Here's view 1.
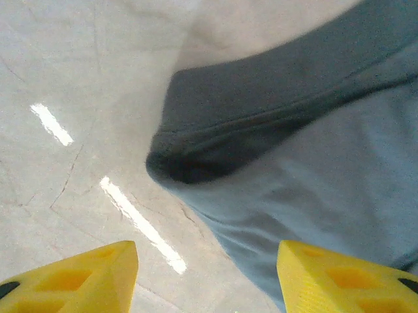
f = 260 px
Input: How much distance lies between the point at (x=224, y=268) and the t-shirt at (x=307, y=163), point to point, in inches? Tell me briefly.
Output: Straight line: 3.1 in.
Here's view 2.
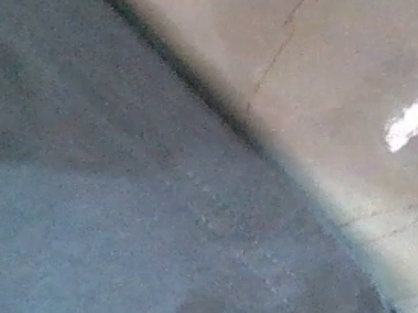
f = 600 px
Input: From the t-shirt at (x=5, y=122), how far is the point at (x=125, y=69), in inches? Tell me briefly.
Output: Roughly 1.2 in in a straight line.
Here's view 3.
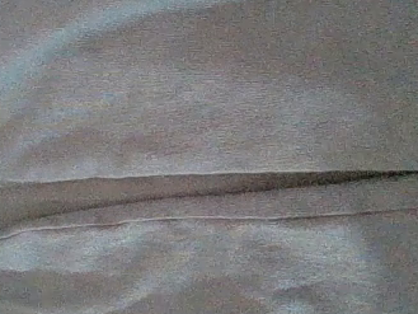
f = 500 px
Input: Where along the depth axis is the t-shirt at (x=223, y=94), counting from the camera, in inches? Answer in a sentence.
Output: It's about 7.2 in away.
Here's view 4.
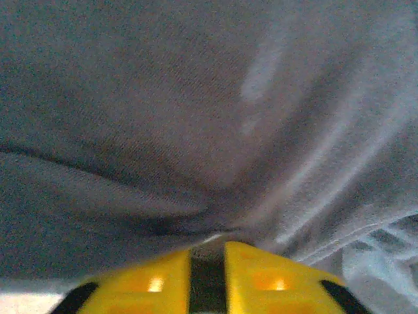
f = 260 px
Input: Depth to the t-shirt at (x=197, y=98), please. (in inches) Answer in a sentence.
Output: Its depth is about 3.2 in.
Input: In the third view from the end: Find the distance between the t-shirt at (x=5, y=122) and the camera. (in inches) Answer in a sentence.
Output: That's 4.5 in.
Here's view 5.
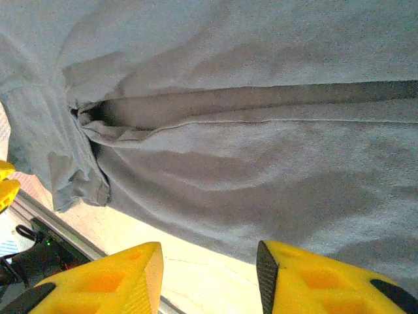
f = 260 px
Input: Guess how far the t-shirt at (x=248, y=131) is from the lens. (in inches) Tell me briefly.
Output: Depth: 5.8 in.
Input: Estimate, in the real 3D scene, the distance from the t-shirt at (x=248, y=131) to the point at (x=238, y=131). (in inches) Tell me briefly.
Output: About 0.3 in apart.
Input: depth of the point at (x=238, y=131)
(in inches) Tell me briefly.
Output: Depth: 6.0 in.
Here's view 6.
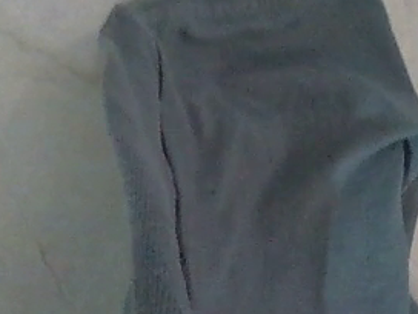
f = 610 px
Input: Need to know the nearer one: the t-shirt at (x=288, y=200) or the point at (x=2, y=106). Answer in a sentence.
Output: The point at (x=2, y=106) is the nearer one.
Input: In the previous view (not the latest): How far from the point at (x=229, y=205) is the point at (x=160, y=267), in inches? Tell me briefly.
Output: Looks like 3.6 in.
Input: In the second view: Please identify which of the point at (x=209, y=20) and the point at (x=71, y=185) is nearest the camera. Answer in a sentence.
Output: The point at (x=209, y=20) is closest.
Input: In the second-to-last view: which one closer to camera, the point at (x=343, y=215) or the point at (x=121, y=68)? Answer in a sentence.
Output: The point at (x=343, y=215) is closer.
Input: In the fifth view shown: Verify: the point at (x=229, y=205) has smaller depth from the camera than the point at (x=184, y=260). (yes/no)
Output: Yes.
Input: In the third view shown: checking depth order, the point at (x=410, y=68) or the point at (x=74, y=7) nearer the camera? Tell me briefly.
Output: the point at (x=410, y=68)
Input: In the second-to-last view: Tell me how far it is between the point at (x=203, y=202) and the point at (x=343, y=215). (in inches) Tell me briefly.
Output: About 3.7 in apart.
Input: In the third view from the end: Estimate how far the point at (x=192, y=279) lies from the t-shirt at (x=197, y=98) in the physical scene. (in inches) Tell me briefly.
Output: Close to 2.4 in.
